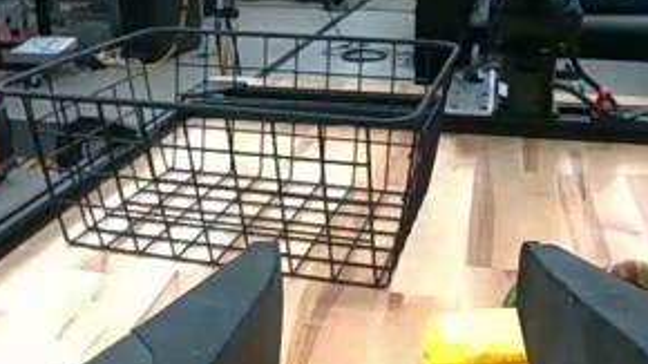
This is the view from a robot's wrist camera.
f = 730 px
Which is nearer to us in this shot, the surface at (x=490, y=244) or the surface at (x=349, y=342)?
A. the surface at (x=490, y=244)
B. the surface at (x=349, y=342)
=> B
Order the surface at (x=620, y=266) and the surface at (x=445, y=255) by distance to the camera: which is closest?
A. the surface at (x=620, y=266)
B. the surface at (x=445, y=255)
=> A
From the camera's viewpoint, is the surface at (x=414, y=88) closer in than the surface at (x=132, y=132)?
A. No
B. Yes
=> A
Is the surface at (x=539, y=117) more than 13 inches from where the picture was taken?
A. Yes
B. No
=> A
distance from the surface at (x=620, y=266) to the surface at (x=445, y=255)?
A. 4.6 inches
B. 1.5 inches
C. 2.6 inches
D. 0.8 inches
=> A
